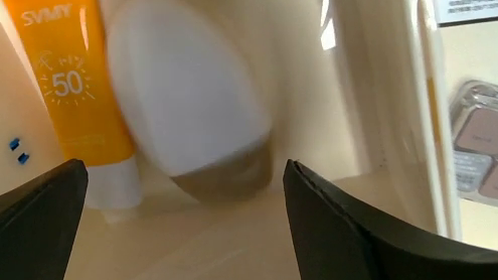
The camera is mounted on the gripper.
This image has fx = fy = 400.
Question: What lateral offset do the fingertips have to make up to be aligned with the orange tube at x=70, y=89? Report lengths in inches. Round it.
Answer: left 2 inches

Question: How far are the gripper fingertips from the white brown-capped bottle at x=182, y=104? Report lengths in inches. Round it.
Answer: 2 inches

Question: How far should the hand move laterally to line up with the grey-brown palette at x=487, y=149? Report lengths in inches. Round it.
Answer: right 5 inches

